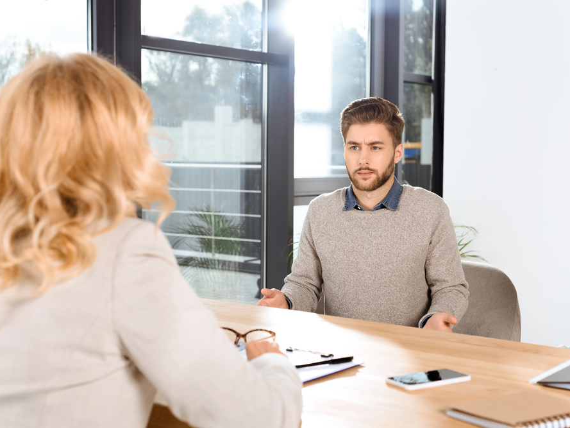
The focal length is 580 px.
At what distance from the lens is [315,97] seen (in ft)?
12.6

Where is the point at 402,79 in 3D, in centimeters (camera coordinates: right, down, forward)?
(84, -96, 415)

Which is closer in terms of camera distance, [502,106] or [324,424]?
[324,424]

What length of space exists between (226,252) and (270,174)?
21.9 inches

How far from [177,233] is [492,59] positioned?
2335 mm

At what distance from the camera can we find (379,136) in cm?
233

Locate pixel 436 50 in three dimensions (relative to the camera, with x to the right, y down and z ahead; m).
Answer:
(1.15, -1.25, 4.41)

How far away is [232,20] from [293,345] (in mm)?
2385

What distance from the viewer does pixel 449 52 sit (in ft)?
13.3

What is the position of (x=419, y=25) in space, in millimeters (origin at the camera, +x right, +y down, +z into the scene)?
(1000, -1396, 4299)

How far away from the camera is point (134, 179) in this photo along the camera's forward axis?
82cm

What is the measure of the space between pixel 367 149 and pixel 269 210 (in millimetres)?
1361

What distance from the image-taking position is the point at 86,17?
2778 millimetres

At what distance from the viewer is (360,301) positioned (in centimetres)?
222

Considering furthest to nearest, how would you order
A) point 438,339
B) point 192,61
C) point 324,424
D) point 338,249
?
point 192,61
point 338,249
point 438,339
point 324,424

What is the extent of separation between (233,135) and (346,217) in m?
1.34

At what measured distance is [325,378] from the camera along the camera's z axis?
123cm

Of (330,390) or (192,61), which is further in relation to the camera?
(192,61)

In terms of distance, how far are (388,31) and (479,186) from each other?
128cm

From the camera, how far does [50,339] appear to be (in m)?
0.75

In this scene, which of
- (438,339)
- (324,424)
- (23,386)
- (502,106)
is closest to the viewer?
(23,386)

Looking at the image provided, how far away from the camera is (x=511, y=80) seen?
3709mm

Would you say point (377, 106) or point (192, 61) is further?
point (192, 61)
